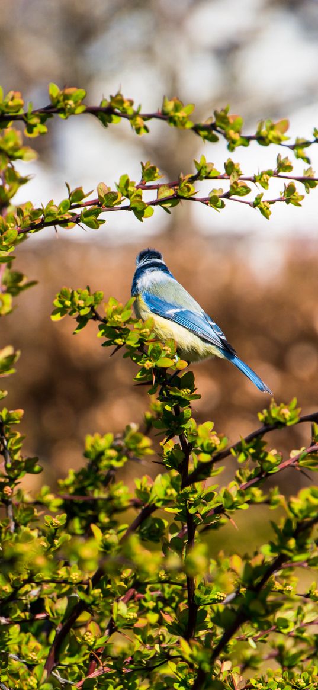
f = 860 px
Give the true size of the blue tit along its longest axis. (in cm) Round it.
I'd say 11 centimetres.

